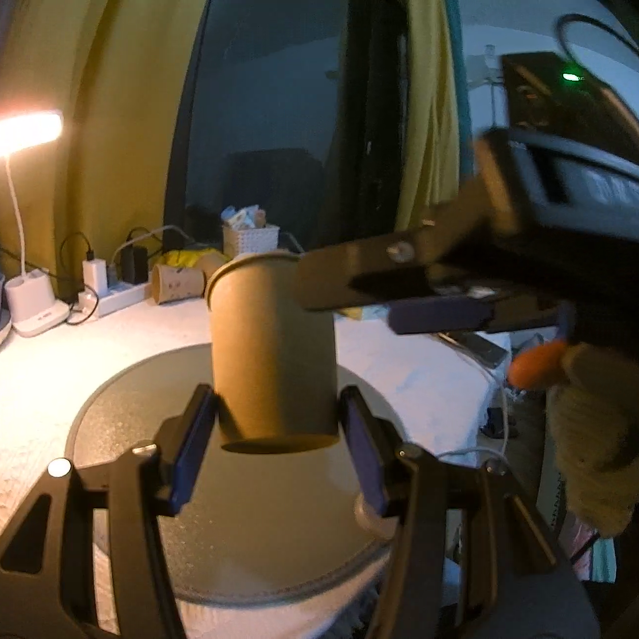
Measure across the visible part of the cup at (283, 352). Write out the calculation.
Actual size: about 5.3 cm
Opposite edges: (211, 359), (335, 348)
Size in the image = sqrt((335 - 211)^2 + (359 - 348)^2) = 124 px
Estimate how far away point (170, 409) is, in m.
0.267
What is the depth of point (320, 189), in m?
1.155
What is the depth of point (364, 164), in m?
1.053
